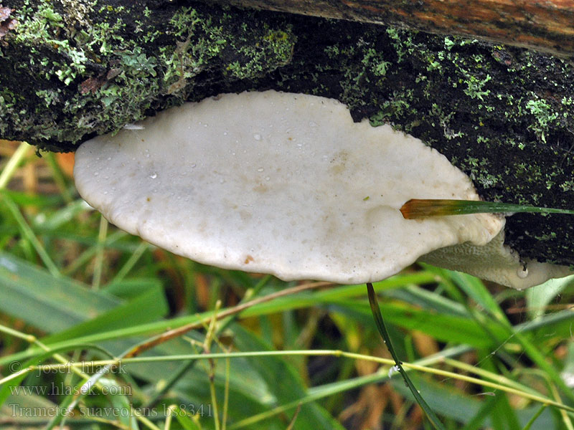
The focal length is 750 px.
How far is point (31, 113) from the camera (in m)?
0.174
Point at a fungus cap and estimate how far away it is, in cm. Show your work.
Pixel: (278, 188)
Endpoints: (77, 165), (502, 220)
Size in the image = √((502 - 77)² + (220 - 165)²) = 429 px
True size ≈ 10.0 cm
Distance from the camera = focal length × true size / size in the image = 750 × 10.0 / 429 = 17.5 cm
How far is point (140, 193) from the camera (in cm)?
17.2
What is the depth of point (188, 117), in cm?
18.3
